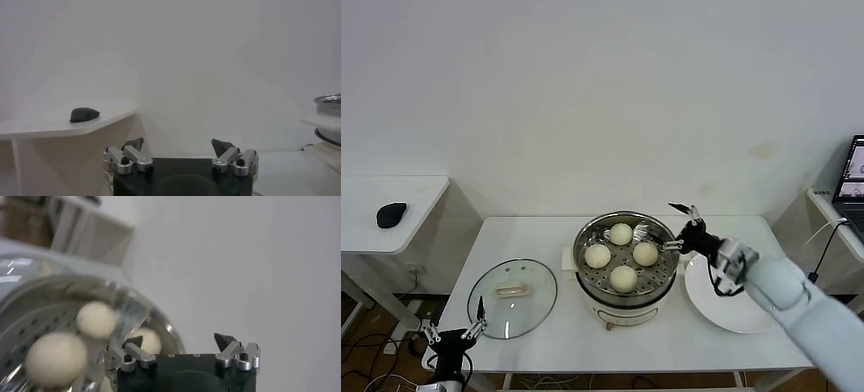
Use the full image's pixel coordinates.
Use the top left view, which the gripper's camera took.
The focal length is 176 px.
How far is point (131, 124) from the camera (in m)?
0.742
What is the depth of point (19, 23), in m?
0.748
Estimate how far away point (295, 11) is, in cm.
60.2
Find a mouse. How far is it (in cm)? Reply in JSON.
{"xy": [84, 114], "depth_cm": 52.6}
